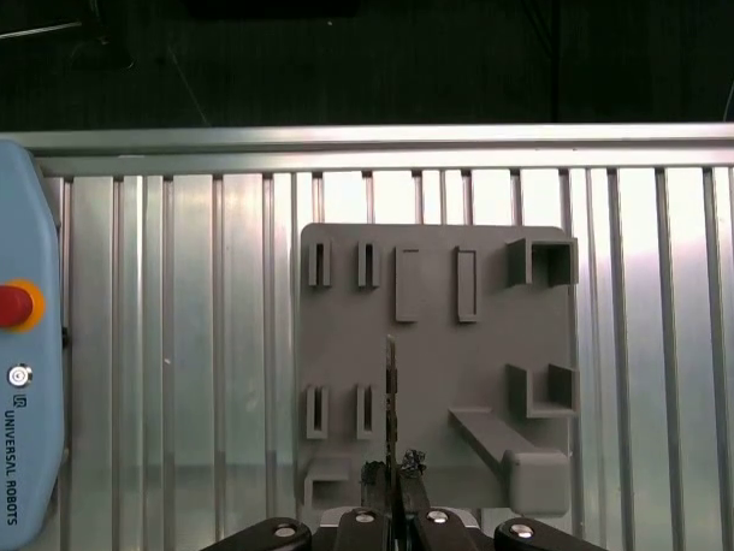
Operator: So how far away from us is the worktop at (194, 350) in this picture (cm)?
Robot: 36.4 centimetres.
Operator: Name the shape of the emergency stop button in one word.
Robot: round
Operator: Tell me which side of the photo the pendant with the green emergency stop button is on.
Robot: Left side, but the button is red
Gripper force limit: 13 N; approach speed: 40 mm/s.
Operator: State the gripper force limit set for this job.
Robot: 13 N
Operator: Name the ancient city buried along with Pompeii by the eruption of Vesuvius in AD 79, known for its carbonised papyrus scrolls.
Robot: Herculaneum
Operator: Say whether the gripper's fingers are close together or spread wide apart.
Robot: close together
